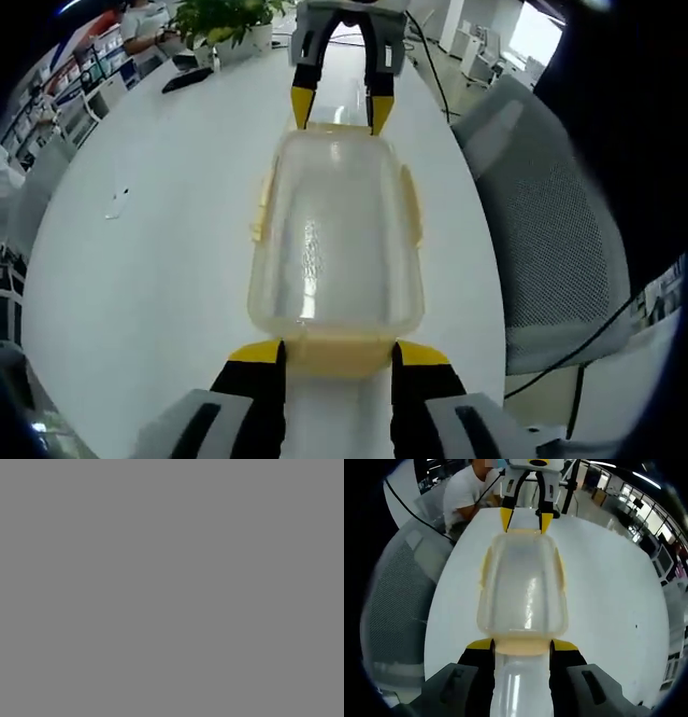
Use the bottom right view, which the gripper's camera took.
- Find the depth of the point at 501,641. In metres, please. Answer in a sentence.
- The estimated depth of the point at 501,641 from the camera is 0.110 m.
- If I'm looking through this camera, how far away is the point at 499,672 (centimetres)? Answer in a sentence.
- The estimated depth of the point at 499,672 from the camera is 16.7 cm.
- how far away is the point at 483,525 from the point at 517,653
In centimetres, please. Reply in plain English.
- Straight-line distance, the point at 517,653 to the point at 483,525: 39.5 cm.
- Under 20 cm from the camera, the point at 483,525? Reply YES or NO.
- NO
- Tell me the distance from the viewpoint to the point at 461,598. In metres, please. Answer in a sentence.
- The camera is separated from the point at 461,598 by 0.226 m.
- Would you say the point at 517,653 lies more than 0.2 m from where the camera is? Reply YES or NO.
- NO
